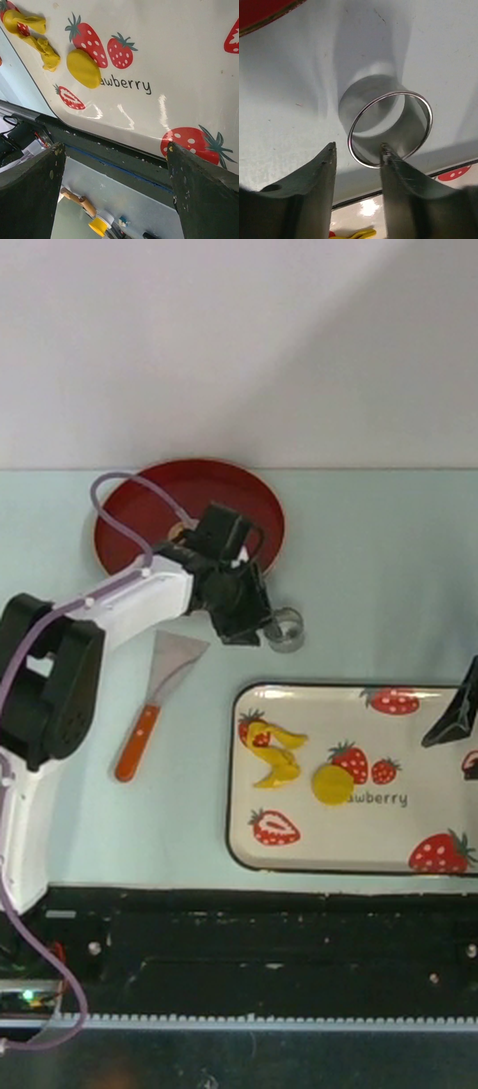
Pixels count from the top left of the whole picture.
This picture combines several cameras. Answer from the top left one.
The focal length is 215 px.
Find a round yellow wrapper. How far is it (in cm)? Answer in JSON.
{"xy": [83, 68], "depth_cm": 26.6}
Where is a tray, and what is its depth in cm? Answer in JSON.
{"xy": [222, 75], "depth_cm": 16.5}
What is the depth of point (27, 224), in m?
0.085
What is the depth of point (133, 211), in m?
0.565
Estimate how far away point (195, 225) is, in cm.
9.5
